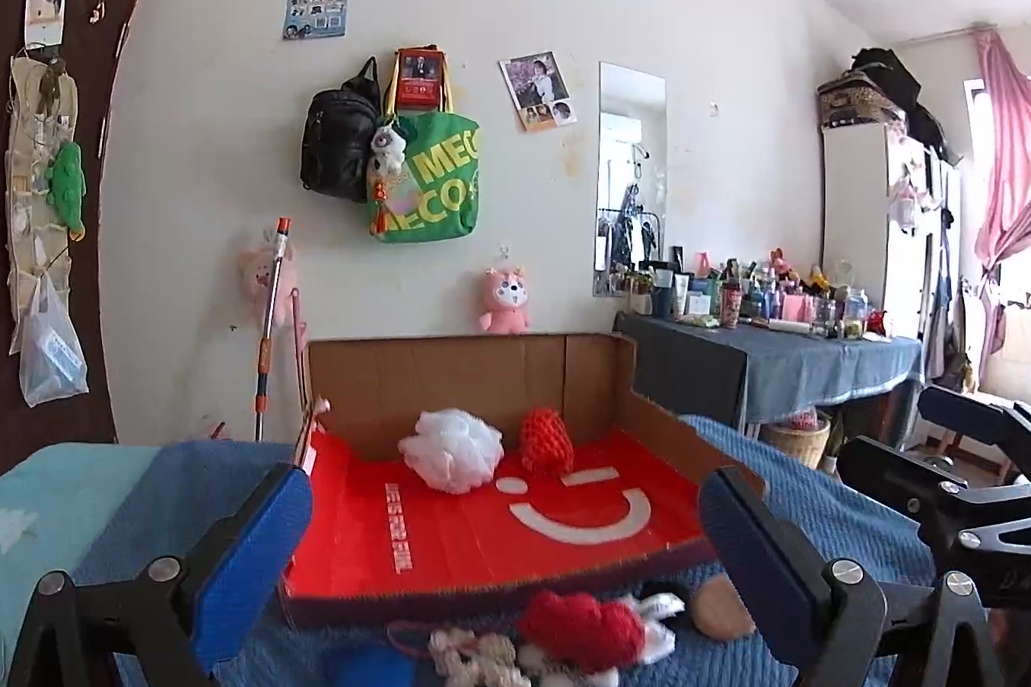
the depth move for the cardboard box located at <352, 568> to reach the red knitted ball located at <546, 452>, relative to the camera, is farther
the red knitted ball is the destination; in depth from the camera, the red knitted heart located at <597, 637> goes farther
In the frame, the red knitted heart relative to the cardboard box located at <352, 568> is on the right.
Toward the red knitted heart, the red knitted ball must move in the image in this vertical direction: down.
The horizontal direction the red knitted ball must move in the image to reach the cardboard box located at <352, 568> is left.
